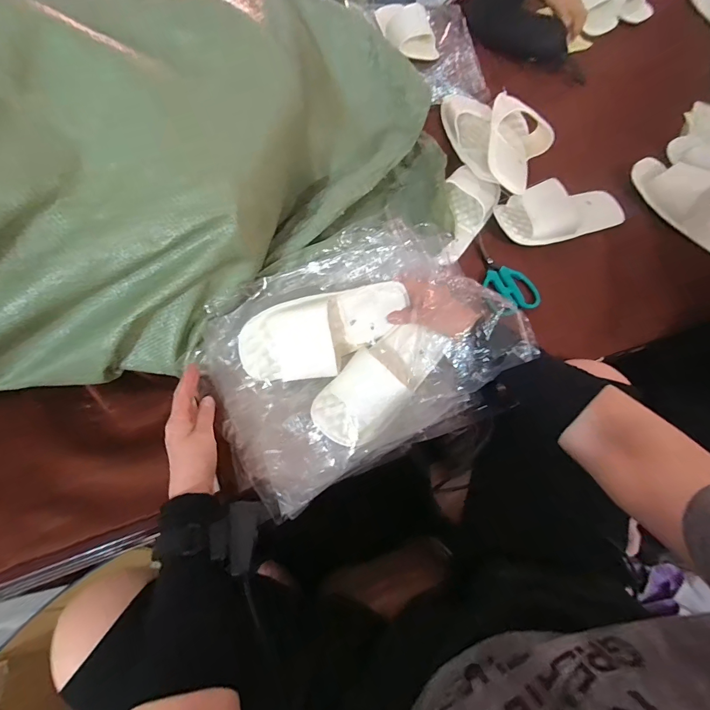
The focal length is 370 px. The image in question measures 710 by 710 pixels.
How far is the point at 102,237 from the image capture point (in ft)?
1.367

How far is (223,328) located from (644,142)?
1.158 meters

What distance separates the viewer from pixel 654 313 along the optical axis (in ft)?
1.996

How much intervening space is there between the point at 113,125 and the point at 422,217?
45.5 centimetres

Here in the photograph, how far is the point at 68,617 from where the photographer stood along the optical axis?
35.5 cm

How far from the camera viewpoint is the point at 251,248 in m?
0.477

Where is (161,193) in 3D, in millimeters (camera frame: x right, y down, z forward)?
(-235, -197, 454)

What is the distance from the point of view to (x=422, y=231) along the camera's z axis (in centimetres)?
59.1

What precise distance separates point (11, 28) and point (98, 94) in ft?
0.265

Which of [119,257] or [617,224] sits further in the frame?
[617,224]

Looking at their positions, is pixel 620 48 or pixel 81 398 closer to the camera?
pixel 81 398

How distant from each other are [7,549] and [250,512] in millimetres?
309

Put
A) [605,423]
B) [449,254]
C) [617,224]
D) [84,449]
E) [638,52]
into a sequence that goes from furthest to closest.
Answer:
[638,52] → [617,224] → [449,254] → [84,449] → [605,423]

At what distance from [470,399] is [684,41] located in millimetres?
1023

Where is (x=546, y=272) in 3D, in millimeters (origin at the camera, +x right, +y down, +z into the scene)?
(307, -133, 600)

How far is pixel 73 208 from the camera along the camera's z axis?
1.339ft

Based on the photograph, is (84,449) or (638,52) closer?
(84,449)

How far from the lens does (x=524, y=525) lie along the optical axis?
0.495 metres

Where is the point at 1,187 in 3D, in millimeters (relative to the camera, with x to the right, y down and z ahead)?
(-355, -168, 376)

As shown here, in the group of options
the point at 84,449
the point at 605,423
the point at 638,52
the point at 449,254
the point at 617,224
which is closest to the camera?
the point at 605,423

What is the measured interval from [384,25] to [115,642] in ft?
3.911

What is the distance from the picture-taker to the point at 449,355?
0.450 m

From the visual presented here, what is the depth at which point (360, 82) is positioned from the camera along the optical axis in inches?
24.30
